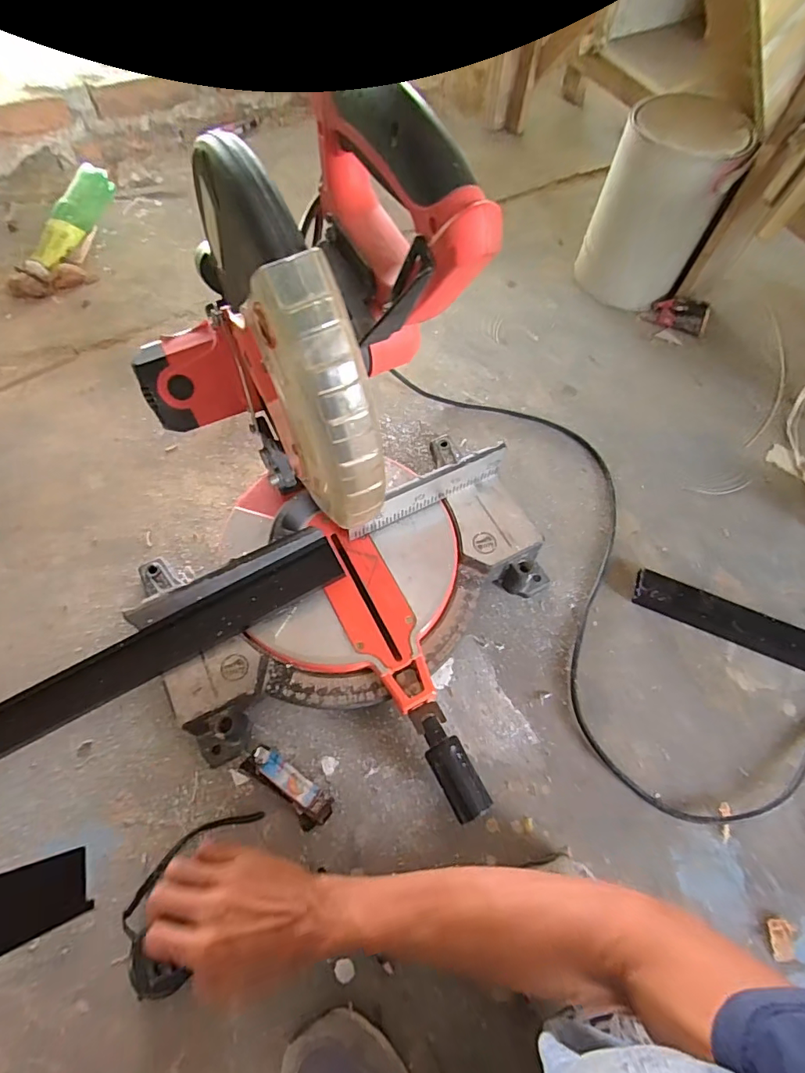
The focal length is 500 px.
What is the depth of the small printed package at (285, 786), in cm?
52.7
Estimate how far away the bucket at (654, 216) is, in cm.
77.2
